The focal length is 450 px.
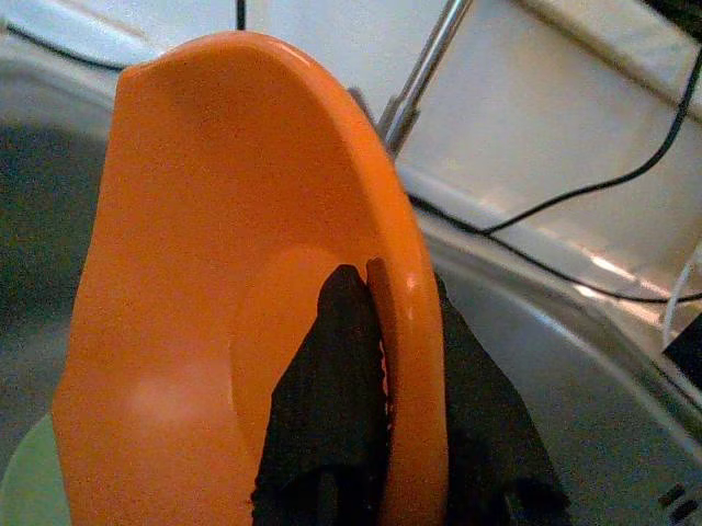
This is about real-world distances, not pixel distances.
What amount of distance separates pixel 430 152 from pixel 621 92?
0.181m

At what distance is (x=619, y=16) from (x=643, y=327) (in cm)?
28.6

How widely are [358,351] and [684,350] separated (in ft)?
1.406

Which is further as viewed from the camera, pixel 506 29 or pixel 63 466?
pixel 506 29

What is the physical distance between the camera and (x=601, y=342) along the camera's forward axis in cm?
35.8

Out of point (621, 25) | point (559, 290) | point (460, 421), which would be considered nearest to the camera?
point (460, 421)

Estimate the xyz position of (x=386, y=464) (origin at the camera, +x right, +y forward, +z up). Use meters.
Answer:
(0.005, 0.060, -0.028)

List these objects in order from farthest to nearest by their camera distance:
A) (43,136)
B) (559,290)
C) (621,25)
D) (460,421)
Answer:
(559,290), (621,25), (43,136), (460,421)

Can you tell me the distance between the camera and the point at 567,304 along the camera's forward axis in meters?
0.396

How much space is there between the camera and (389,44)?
0.365 metres

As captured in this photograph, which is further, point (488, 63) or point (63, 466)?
point (488, 63)

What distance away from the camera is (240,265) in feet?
0.533

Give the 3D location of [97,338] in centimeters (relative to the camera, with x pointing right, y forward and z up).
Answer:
(-10.7, 18.4, -3.3)

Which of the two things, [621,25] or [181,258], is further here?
[621,25]

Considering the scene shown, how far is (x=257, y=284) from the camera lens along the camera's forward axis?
0.523ft

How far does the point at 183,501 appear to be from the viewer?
16.1 cm

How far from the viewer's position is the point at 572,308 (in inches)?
15.44

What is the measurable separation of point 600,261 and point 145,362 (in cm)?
46.5

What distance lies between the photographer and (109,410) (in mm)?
182

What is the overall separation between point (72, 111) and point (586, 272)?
0.482 m

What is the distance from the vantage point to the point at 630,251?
0.483 meters

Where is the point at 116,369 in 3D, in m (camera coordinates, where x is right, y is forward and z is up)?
(-0.099, 0.184, -0.047)

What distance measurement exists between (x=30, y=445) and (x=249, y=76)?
0.800ft
